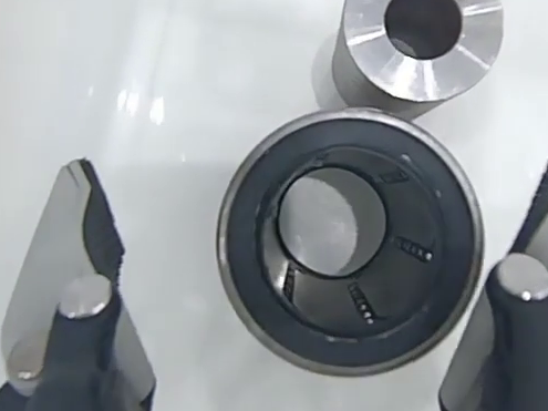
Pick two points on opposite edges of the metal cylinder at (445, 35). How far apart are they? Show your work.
True size ≈ 3.7 cm
Endpoints: (343, 14), (500, 47)
Size in the image = sqrt((500 - 343)^2 + (47 - 14)^2) = 160 px
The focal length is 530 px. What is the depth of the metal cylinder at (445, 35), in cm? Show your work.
Depth = focal length * true size / size in the image = 530 * 3.7 / 160 = 12.3 cm
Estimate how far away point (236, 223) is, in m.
0.102
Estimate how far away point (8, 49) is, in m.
0.120
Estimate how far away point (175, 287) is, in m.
0.167
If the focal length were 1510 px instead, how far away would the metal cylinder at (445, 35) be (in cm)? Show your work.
Depth = focal length * true size / size in the image = 1510 * 3.7 / 160 = 34.9 cm
